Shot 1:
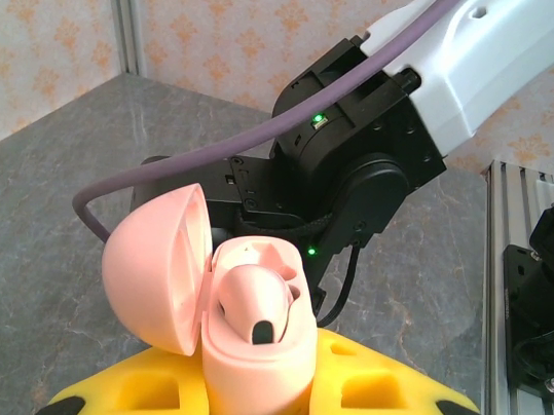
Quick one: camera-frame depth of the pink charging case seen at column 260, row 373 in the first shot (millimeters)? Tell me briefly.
62 mm from the camera.

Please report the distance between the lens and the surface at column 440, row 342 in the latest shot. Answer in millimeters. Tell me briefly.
Estimated at 423 mm.

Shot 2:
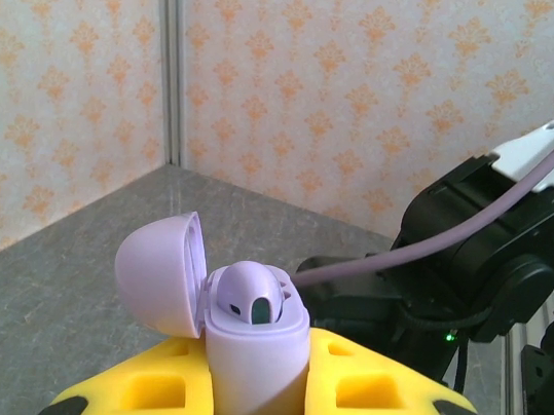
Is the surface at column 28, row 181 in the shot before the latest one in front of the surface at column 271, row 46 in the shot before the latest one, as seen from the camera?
yes

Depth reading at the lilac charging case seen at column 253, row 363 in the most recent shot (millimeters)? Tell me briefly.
That's 71 mm.

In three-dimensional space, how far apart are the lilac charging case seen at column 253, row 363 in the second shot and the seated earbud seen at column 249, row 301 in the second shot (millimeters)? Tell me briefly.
The distance is about 11 mm.

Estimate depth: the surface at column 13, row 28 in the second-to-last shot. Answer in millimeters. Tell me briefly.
Depth: 587 mm.

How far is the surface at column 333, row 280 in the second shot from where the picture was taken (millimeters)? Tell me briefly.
About 224 mm from the camera.

